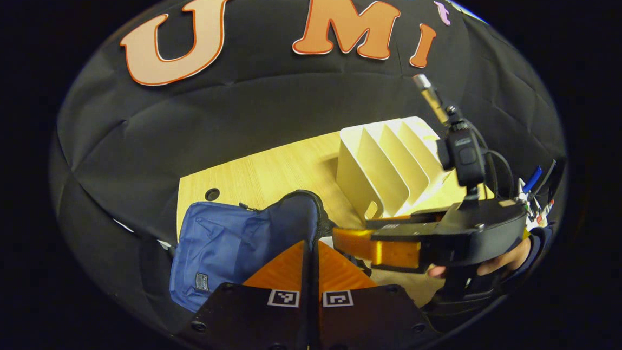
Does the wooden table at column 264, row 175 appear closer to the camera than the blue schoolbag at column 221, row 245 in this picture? no
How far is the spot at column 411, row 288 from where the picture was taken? about 30.5 centimetres
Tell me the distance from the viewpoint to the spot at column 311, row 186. about 56.2 centimetres
